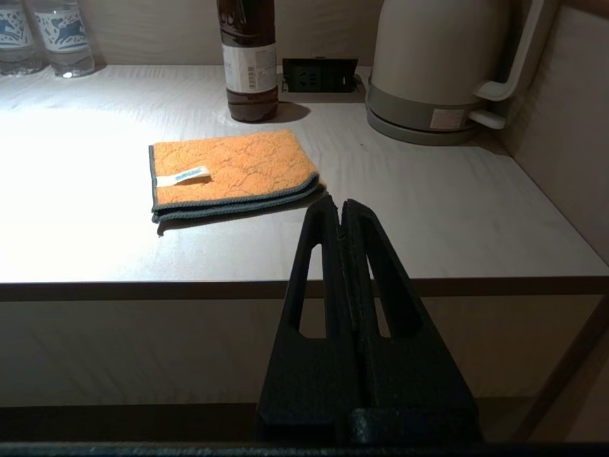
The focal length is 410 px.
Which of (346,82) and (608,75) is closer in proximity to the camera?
(608,75)

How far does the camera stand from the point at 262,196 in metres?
0.36

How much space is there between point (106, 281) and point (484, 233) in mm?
301

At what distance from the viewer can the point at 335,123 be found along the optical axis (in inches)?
20.26

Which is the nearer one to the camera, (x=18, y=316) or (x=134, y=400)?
(x=18, y=316)

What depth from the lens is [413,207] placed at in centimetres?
37.2

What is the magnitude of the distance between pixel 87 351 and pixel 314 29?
0.57 meters

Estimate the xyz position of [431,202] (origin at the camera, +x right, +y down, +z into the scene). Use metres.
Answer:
(0.117, -0.024, 0.377)

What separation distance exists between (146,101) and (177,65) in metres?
0.16

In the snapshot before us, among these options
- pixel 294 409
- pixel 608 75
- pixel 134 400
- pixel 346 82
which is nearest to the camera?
pixel 294 409

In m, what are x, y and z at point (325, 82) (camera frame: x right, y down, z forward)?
(0.030, -0.215, 0.603)

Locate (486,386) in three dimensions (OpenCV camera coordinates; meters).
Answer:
(0.174, 0.151, 0.385)

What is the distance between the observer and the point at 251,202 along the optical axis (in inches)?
14.27

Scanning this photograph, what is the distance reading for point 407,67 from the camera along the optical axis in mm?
433

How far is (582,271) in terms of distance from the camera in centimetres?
30.9

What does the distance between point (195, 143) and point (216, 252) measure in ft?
0.51

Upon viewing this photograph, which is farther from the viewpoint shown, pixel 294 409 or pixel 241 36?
pixel 241 36

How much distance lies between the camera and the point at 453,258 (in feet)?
1.04

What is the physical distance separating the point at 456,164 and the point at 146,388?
37.9cm

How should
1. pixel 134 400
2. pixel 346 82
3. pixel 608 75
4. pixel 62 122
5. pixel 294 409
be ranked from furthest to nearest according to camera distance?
pixel 346 82, pixel 62 122, pixel 134 400, pixel 608 75, pixel 294 409

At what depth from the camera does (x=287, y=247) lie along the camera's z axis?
329 millimetres

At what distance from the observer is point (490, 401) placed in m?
0.40

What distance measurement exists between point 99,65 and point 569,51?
678 millimetres
